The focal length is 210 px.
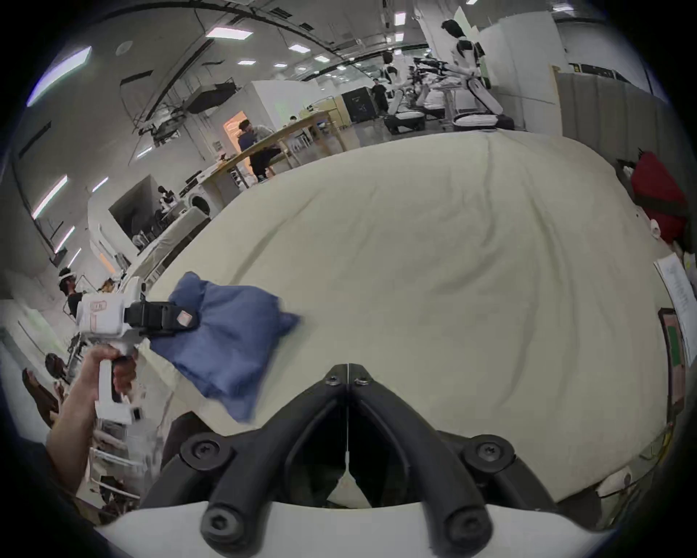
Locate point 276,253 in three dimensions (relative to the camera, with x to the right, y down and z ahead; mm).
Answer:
(-150, -54, 413)

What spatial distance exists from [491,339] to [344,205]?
40.4cm

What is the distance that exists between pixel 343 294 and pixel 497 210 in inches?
11.55

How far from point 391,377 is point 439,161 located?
57.1 centimetres

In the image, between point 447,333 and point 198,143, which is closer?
point 447,333

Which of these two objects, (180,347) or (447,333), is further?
(180,347)

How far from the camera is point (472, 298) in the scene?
0.20 meters

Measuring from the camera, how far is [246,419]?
0.618 feet

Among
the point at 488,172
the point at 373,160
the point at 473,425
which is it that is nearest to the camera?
the point at 473,425

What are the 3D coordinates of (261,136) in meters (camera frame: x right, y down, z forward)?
(-1.262, -2.078, 2.346)

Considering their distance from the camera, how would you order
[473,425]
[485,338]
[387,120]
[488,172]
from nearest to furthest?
[473,425] → [485,338] → [488,172] → [387,120]

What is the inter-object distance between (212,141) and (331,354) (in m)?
8.63

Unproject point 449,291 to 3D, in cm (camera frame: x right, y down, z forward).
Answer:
(11.6, 1.4, 22.0)

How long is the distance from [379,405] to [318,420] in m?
0.03

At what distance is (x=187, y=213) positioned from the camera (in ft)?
5.14

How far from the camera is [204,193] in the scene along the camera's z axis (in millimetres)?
2107

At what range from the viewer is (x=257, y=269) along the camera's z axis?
1.303ft

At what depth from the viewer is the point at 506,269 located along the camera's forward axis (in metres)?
0.21

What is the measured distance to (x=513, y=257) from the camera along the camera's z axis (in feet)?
0.70

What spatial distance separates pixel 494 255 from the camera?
0.743ft

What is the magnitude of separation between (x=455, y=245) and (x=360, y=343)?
0.610 feet

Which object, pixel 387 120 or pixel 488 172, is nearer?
pixel 488 172

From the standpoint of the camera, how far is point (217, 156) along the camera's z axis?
18.372 feet
